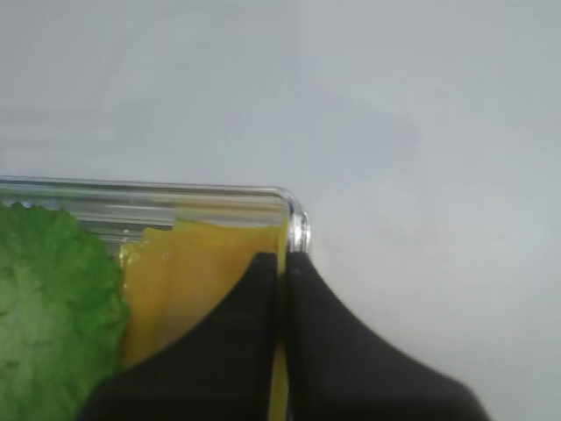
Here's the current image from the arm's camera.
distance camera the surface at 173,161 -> 232 millimeters.
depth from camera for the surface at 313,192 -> 213 millimeters.
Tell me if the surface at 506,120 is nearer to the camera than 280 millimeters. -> Yes.
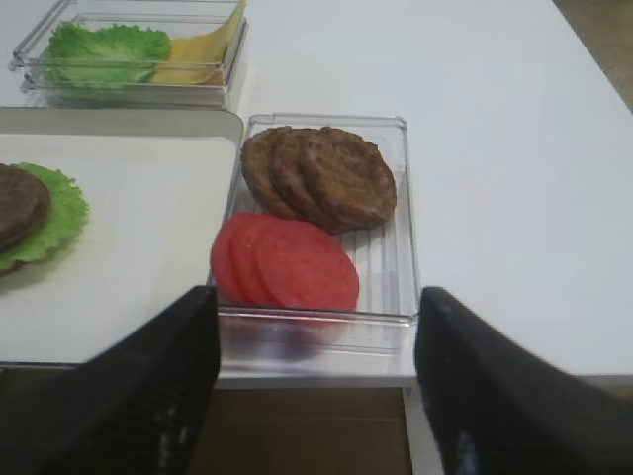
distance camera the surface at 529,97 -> 506 millimeters.
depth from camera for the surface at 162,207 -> 406 millimeters.
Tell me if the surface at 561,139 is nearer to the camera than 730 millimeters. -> Yes.
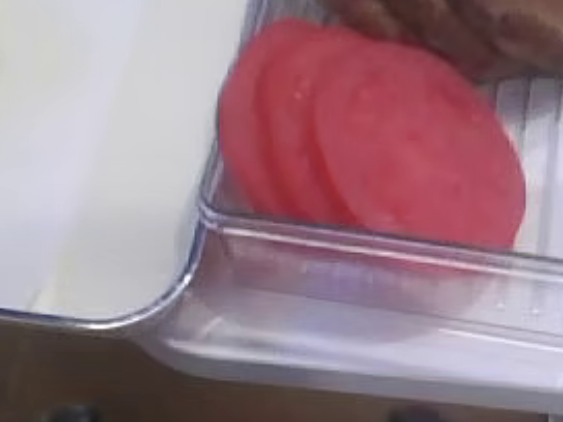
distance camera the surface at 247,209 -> 300 millimeters.
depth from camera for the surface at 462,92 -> 343 millimeters.
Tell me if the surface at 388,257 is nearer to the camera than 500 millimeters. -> Yes.
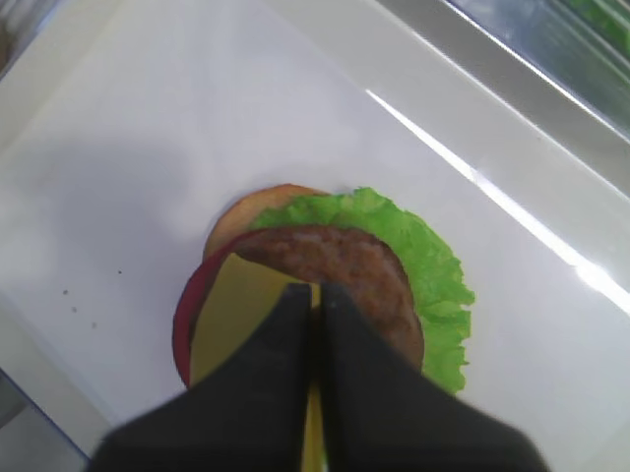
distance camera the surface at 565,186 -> 214 millimeters.
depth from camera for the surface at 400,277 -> 183 millimeters.
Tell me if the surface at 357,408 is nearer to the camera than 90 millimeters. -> Yes.
